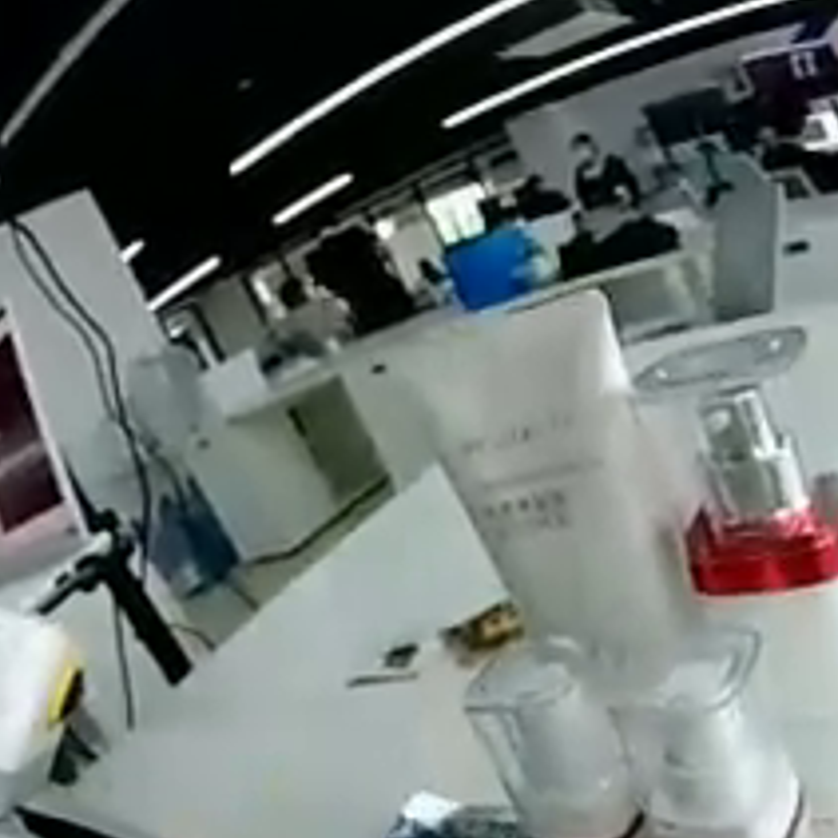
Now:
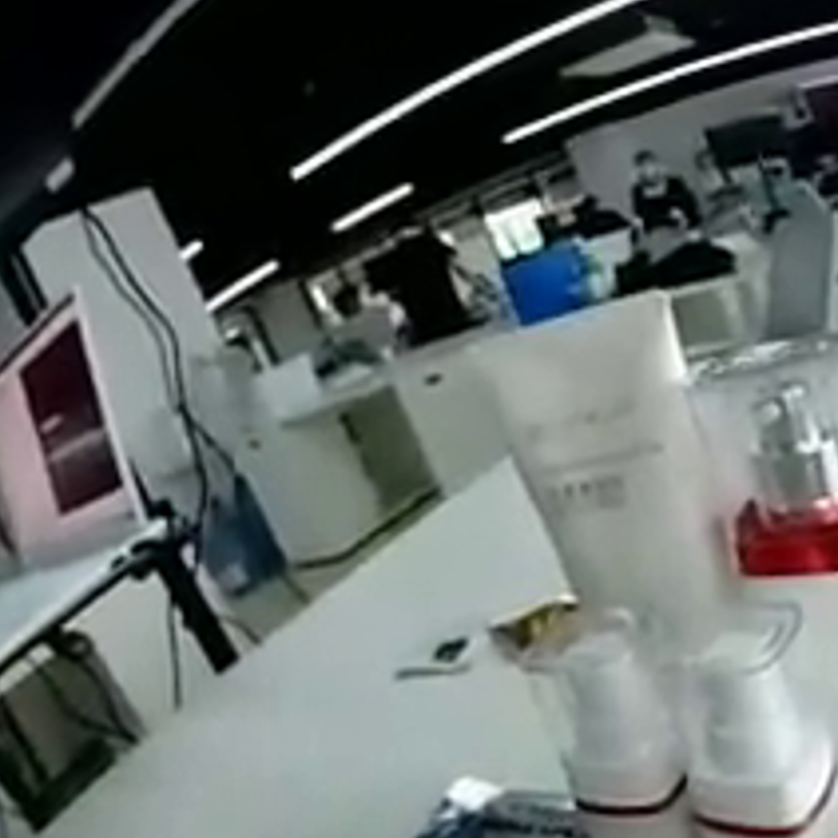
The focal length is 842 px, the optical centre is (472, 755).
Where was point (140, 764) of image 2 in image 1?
[101, 781]
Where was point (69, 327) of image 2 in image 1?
[2, 342]
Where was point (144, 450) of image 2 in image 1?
[85, 461]
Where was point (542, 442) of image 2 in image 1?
[478, 458]
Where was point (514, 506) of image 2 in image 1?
[456, 515]
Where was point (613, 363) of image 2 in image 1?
[550, 374]
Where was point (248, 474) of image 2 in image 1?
[197, 473]
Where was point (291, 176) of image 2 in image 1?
[230, 171]
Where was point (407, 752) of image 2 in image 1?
[362, 764]
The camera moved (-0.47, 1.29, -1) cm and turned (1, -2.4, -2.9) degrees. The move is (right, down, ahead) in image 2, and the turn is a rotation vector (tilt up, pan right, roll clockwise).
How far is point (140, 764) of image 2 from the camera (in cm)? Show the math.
Match in image 1: (101, 781)
Lens distortion: too large to triangulate
Depth ≈ 61.0 cm
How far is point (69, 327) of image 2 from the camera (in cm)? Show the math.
Match in image 1: (2, 342)
Lens distortion: too large to triangulate
Depth ≈ 63.2 cm
